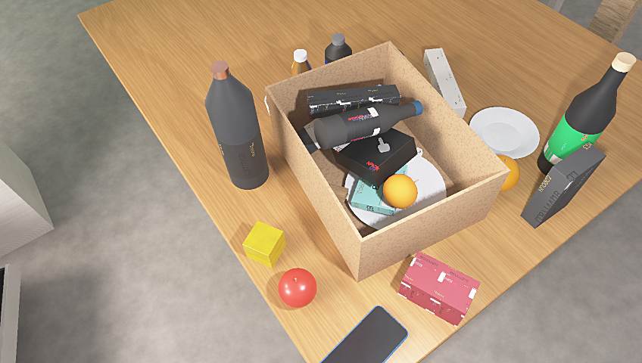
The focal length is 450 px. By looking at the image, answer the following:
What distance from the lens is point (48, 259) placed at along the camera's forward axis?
162.3 cm

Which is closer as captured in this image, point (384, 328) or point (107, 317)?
point (384, 328)

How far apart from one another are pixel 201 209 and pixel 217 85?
1.026 meters

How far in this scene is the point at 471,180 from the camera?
906 mm

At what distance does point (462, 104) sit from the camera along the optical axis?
3.467 ft

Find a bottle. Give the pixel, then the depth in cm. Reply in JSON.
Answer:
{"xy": [236, 128], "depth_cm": 82.4}

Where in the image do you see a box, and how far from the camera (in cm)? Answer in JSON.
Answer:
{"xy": [375, 160], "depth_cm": 86.5}

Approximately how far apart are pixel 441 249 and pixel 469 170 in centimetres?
16.7

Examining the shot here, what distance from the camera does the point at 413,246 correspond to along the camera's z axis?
0.854 m

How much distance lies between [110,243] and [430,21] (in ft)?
4.370

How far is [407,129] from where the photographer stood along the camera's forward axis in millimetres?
1066

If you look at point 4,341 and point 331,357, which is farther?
point 4,341

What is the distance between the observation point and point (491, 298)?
32.83 inches

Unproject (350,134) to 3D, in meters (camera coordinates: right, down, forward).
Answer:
(0.057, -0.088, 0.852)

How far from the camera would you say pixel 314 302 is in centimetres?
84.1

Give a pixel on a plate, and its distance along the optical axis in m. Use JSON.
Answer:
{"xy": [506, 131], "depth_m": 1.051}

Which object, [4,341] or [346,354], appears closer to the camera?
[346,354]

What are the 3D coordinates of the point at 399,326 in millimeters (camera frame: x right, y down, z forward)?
(139, 258, 803)

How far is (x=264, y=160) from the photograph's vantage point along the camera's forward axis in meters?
0.955

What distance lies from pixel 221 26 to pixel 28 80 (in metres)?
1.400
